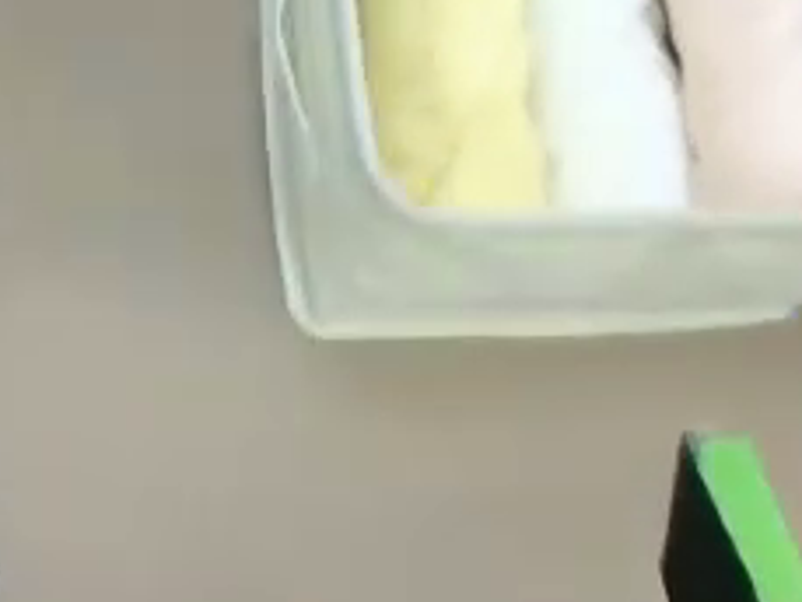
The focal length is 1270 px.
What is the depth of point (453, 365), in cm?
58.8
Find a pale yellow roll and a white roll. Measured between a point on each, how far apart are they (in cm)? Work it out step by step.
Pale yellow roll: at (443, 22), depth ≈ 57.9 cm
White roll: at (593, 29), depth ≈ 59.4 cm
Difference across the image ≈ 7.4 cm
Depth difference = 59.4 - 57.9 = 1.5 cm
Distance = √(difference across the image² + depth difference²) = √(7.4² + 1.5²) = 7.6 cm
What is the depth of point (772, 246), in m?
0.515
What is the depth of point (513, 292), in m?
0.535
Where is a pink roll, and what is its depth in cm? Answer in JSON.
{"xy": [758, 15], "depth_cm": 54.4}
